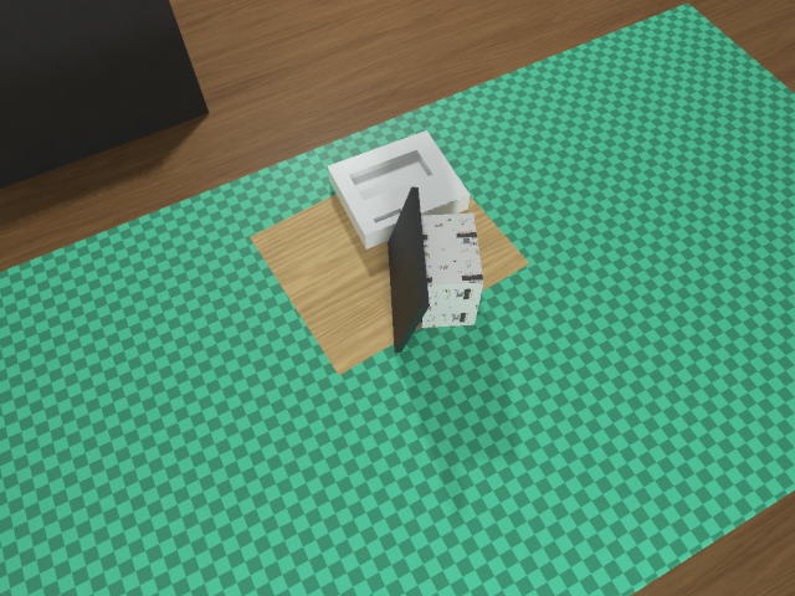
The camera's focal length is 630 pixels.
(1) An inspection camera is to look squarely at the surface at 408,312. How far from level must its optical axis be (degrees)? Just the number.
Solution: 15
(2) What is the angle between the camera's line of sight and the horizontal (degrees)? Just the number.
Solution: 61
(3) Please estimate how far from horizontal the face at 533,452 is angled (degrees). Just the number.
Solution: 0
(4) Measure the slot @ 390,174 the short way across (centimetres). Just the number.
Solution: 5
